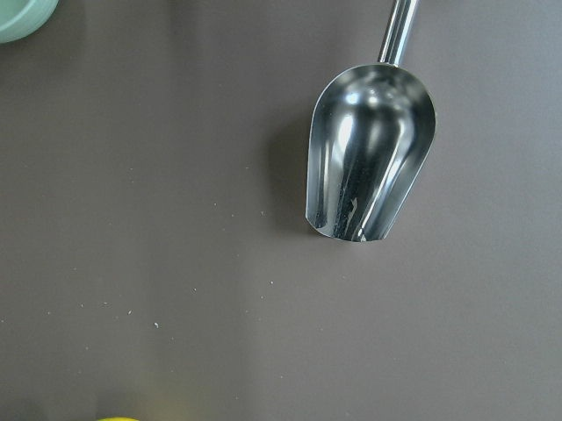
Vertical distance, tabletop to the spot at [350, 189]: 0.8 in.
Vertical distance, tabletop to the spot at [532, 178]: 0.0 in.
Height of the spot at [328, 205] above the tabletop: 0.7 in.
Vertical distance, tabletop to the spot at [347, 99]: 1.1 in.
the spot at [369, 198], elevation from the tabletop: 0.9 in.
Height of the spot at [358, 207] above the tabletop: 0.8 in.
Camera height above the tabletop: 14.4 in.
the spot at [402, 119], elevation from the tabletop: 1.1 in.
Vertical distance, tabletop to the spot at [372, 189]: 0.9 in.
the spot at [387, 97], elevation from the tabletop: 1.1 in.
